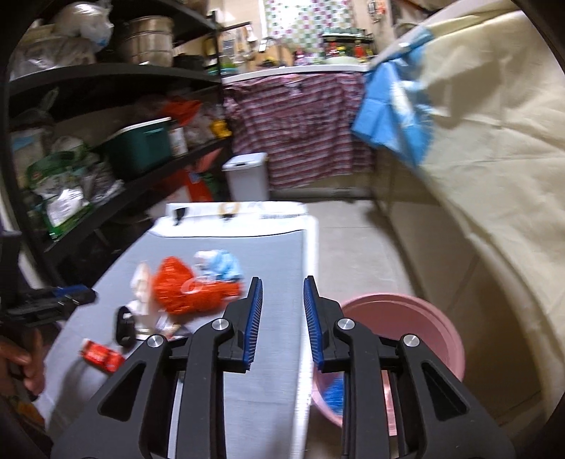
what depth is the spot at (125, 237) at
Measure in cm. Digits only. 62.7
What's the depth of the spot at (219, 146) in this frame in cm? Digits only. 103.6
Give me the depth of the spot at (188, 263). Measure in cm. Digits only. 42.3
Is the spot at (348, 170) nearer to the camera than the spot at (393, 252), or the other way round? spot at (393, 252)
